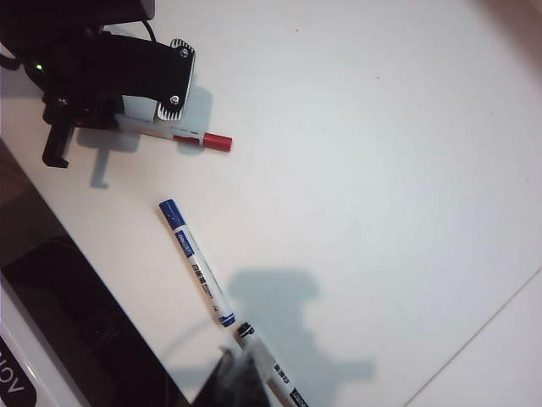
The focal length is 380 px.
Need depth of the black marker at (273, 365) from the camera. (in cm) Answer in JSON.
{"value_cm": 39.1}
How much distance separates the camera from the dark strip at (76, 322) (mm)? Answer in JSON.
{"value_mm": 913}
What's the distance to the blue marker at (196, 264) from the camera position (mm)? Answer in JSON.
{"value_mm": 393}
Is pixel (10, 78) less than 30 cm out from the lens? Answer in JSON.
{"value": false}
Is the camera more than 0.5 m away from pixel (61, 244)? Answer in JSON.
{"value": true}
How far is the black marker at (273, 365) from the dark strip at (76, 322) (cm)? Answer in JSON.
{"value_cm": 71.0}
